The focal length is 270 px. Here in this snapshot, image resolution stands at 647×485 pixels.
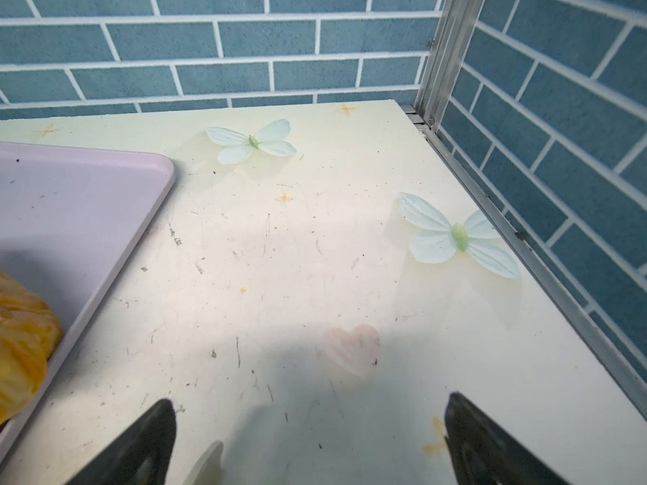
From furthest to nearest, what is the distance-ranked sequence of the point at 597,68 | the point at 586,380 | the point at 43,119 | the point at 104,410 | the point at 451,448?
the point at 43,119, the point at 597,68, the point at 586,380, the point at 104,410, the point at 451,448

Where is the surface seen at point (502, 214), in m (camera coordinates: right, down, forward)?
(0.218, -0.031, 0.353)

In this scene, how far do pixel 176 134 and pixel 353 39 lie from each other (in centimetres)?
25.5

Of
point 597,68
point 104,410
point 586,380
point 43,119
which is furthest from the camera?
point 43,119

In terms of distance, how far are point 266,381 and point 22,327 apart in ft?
0.432

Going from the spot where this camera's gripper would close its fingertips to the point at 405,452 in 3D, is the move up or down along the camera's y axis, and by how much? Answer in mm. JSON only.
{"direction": "down", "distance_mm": 50}

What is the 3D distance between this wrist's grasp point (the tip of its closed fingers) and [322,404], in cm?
7.1

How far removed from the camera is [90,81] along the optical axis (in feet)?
1.083

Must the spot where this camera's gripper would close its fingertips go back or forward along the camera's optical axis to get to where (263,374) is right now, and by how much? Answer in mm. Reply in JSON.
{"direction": "forward", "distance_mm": 69}

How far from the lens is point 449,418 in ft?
0.298

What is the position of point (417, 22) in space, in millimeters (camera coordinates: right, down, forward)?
(121, -268, 377)

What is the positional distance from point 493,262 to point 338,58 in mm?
312

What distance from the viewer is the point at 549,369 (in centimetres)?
18.1

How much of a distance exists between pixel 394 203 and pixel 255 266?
0.146 m

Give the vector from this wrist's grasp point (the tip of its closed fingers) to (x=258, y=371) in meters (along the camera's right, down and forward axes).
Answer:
(-0.033, 0.020, 0.070)

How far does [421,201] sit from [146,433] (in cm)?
26.6

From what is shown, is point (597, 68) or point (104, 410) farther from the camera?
point (597, 68)

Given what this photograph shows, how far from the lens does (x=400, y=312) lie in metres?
0.197

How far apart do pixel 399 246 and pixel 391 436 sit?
0.134 metres

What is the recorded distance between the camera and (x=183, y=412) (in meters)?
0.144

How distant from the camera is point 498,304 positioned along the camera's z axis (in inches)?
8.22

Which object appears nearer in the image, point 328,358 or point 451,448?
point 451,448

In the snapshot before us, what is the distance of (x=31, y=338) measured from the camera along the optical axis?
0.130 m

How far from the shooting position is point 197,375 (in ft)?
0.514

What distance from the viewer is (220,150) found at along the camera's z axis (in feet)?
1.016

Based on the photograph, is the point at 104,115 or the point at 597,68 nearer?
the point at 597,68

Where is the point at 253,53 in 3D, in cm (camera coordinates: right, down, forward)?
(-9.1, -22.6, 35.5)
